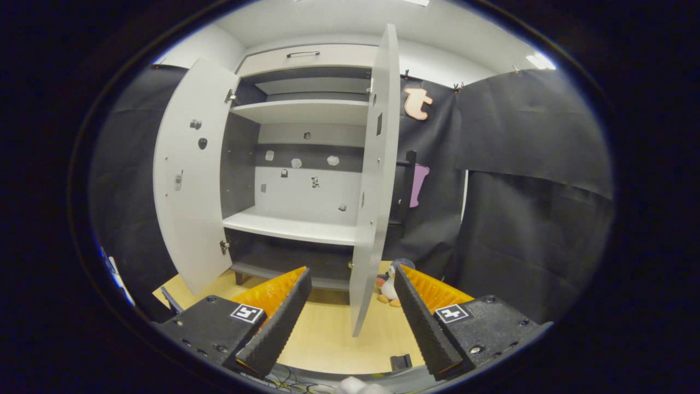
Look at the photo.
Tell me: the surface at 428,155 or the surface at 489,232, which is nearer the camera?
Answer: The surface at 489,232.
How far into the scene is the surface at 289,163, counting from the camera? Give it in centimetres.
Answer: 72.3 cm.
Which is at a greater distance from the camera, the surface at 241,208 or the surface at 295,179?
Answer: The surface at 295,179.
The surface at 310,329 — depth? Give it in centimetres.
Answer: 41.6 cm.
How far are the surface at 289,163 and the surface at 222,155 from each other? Give it in centimetres.
Answer: 31.7 cm.
Give the depth of the surface at 222,155 relative to the camera. Give it in centimetres.
Answer: 44.4 cm.
